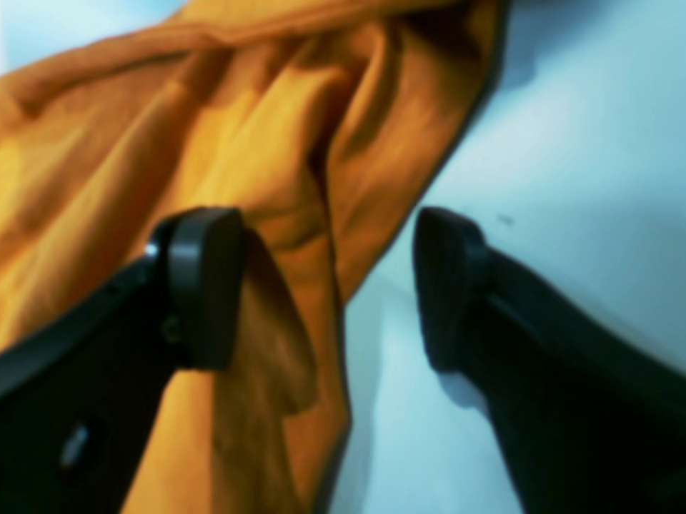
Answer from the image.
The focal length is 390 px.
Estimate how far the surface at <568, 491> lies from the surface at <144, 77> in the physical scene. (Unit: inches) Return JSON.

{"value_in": 7.0}

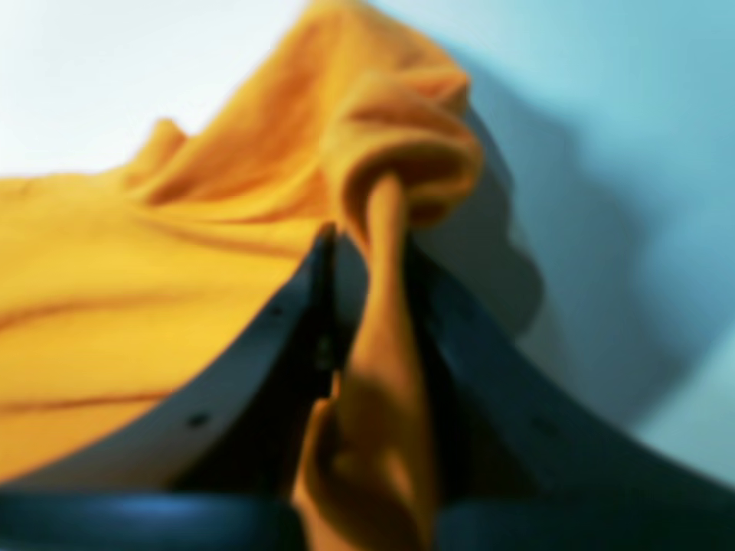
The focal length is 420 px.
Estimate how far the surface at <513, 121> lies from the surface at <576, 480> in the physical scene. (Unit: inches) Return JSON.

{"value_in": 4.2}

